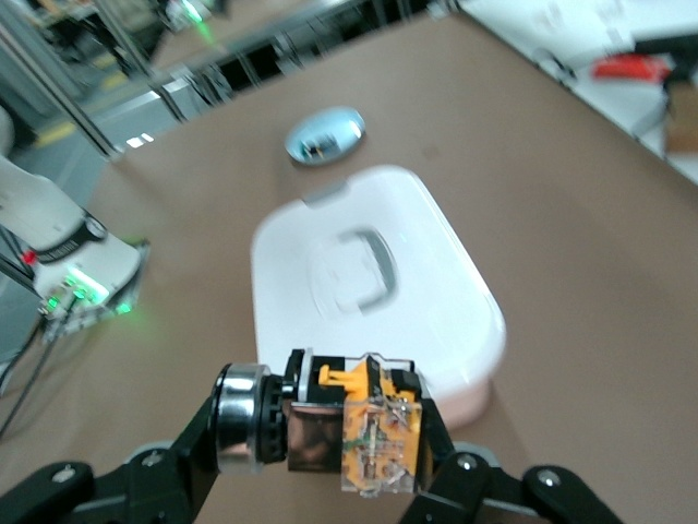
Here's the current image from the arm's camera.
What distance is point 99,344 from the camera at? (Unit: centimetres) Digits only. 77.5
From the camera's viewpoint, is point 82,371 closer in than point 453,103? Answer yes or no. yes
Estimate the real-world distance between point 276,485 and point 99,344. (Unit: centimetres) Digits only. 48.0
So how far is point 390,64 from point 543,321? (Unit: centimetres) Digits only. 87.2
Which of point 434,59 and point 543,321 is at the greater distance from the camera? point 434,59
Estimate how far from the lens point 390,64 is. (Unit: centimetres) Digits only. 113.5
